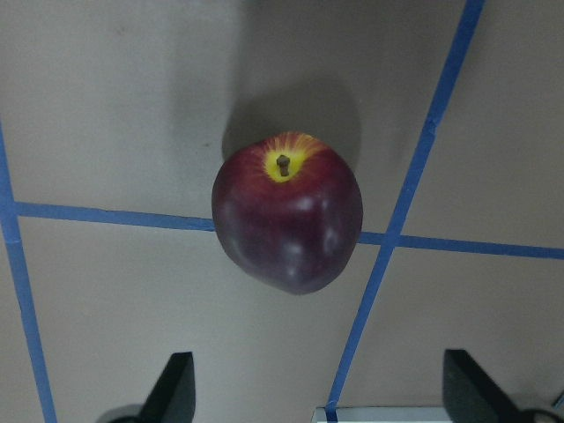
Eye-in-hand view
Does the camera see the point at [129, 221] from a shorter distance than the point at [330, 324]?
yes
At what distance from the camera does the point at [339, 228] appear (m)? No need to be exact.
0.19 m
Find the depth of the point at [191, 385]. Give it in m. No need to be exact.
0.14 m
